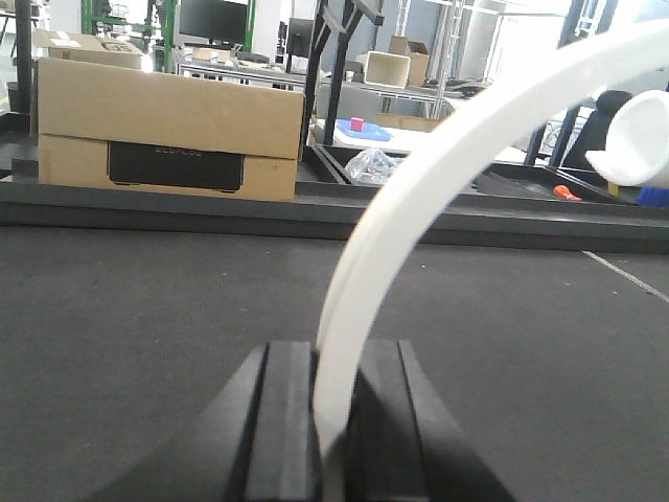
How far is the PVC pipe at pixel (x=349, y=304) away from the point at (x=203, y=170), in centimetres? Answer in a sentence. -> The 3D distance between the PVC pipe at pixel (x=349, y=304) and the point at (x=203, y=170) comes to 100.4 centimetres.
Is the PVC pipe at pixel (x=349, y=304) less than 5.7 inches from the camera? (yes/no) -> yes
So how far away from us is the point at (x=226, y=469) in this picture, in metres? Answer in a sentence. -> The distance between the lens and the point at (x=226, y=469) is 0.072 metres.
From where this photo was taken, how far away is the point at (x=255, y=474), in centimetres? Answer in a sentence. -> The distance between the lens and the point at (x=255, y=474) is 7.6 centimetres.
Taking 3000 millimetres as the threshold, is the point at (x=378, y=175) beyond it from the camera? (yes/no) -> no
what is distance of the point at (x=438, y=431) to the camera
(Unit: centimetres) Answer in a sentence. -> From the viewpoint of this photo, the point at (x=438, y=431) is 8.4 centimetres away.
